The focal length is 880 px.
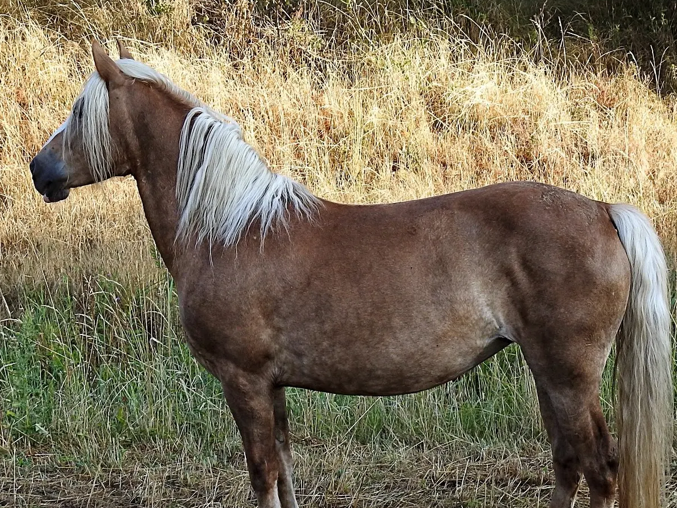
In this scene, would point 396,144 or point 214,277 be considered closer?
point 214,277

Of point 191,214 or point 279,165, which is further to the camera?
point 279,165

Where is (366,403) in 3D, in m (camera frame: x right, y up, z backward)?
(0.16, -0.84, -4.92)

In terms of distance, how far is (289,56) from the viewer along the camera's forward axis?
10357mm

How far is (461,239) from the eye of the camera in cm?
311

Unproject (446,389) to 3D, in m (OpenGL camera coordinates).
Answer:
(0.64, -0.81, -5.19)

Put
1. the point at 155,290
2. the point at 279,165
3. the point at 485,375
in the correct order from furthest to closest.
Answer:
the point at 279,165, the point at 155,290, the point at 485,375

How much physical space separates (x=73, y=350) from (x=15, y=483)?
1545 mm

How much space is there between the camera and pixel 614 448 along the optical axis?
3.08 metres

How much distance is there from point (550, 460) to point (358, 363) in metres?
1.62

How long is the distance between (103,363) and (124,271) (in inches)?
36.5

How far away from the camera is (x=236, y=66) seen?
10.3m

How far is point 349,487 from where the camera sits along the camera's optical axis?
409 centimetres

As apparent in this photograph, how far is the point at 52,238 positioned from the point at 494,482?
4.52 metres

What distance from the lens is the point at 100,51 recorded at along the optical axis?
3.35 m

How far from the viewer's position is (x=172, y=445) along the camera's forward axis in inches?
186

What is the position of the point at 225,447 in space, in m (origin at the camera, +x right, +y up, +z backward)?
(-0.59, -1.02, -4.67)

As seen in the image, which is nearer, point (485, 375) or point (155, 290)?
point (485, 375)

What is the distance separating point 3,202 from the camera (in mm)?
8406

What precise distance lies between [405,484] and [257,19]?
313 inches

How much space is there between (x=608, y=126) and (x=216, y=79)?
4291 millimetres

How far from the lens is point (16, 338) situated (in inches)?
225

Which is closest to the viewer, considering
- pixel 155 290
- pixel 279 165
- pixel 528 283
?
pixel 528 283
